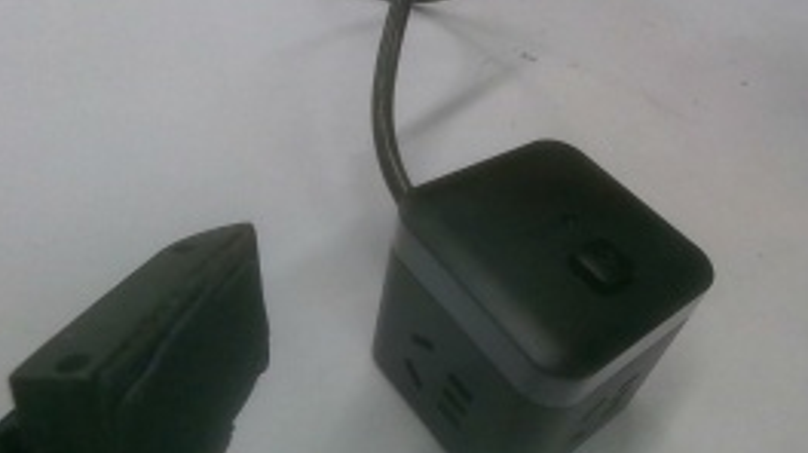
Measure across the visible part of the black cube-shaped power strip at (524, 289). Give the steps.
Physical size ≈ 7.6 cm
Opposite edges: (411, 403), (623, 191)
Apparent size = sqrt((623 - 411)^2 + (403 - 191)^2) = 300 px
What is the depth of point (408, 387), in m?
0.173
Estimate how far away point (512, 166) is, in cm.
16.8
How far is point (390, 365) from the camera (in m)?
0.176
